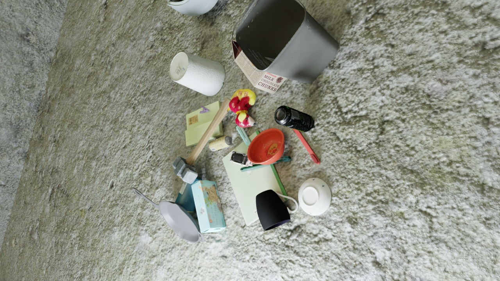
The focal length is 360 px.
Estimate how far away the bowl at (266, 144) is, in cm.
108.1
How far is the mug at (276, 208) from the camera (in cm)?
103.2
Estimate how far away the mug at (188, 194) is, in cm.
129.8
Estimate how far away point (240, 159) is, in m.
1.138
